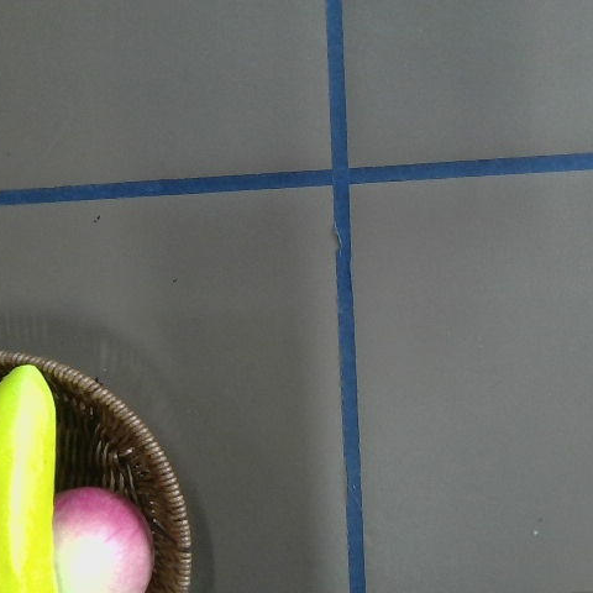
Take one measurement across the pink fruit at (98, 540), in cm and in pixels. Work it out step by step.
Physical size ≈ 5.3 cm
Endpoints: (54, 540), (151, 540)
Apparent size = 151 - 54 = 97 px
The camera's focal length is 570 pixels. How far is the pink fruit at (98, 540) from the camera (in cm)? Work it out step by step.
Distance = focal length × physical size / apparent size = 570 × 5.3 / 97 = 31.1 cm
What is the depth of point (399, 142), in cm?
35.4
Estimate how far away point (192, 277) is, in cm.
36.7
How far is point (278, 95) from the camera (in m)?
0.360
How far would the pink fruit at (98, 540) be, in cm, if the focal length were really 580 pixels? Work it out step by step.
Distance = focal length × physical size / apparent size = 580 × 5.3 / 97 = 31.7 cm
